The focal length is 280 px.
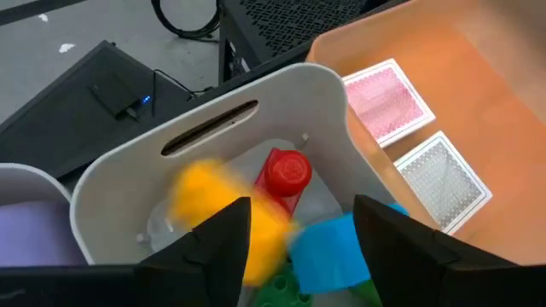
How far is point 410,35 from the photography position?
10.22 inches

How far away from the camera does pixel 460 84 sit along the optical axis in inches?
10.84

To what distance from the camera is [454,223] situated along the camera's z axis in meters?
0.200

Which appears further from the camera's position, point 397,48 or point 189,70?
point 189,70

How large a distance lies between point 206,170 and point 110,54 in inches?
23.26

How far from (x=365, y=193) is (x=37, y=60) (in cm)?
137.7

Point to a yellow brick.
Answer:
(214, 205)

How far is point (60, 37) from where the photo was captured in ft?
3.638

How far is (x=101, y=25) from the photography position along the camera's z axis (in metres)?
1.158

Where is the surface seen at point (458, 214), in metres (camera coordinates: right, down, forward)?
(0.136, 0.043, 0.203)

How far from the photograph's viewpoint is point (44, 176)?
0.336ft

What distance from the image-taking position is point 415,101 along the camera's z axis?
23.3 centimetres

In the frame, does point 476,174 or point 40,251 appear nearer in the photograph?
point 40,251

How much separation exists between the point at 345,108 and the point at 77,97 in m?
0.603

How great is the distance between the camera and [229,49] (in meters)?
0.703

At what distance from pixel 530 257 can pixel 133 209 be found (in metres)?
0.304

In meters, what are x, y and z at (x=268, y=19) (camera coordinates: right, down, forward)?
(-0.015, -0.302, 0.605)

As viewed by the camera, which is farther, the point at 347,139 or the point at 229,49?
the point at 229,49
